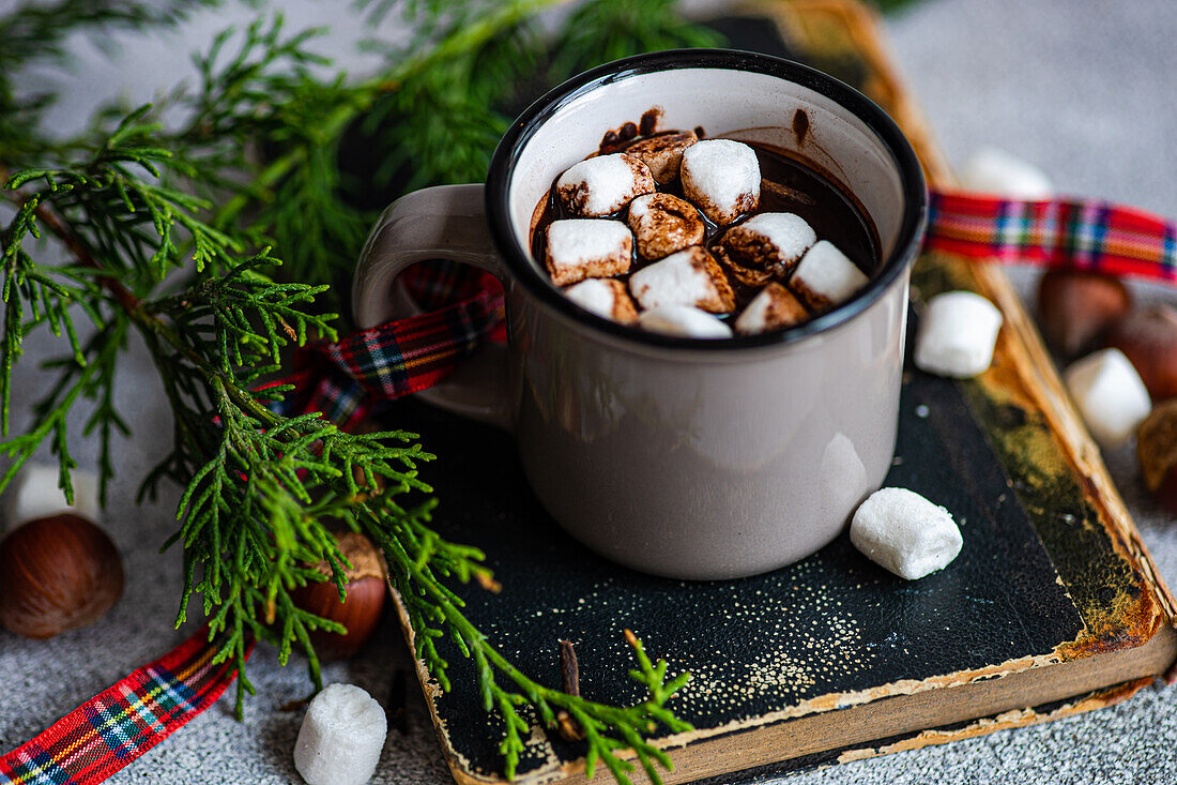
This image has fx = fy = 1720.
How wide does the hand have to open to take the hazelnut at pixel (354,602), in metres? Number only.
0.018
longest dimension the hazelnut at pixel (354,602)
Answer in metres. Number only.
0.025
how big is the black mug rim lengthwise
Answer in metres. Number only.
0.078
Before I do anything, I need to know how wide the marshmallow at pixel (905,533) is. Answer in metres. Number only.
0.016
Determine whether the mug handle is narrower than 0.047 m.
Yes.
Could a parallel gripper set to 0.03 m close around the tartan ribbon at pixel (399,344)?
Yes.
What would you say the width of the hot chocolate in mug is, in metres? Number only.
0.091
